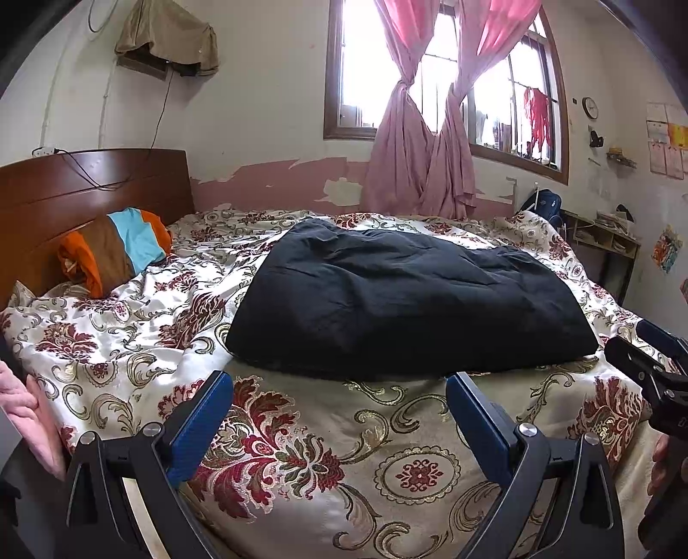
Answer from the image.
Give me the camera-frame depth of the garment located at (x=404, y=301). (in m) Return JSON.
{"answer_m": 0.290}
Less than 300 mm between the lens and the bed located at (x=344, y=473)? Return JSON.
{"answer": true}
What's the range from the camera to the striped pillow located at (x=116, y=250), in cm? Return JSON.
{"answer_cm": 62.2}
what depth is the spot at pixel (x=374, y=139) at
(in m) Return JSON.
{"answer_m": 1.295}
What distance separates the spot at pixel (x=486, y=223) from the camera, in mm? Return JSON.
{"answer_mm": 1366}
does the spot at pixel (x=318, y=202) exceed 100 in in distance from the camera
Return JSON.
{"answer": false}
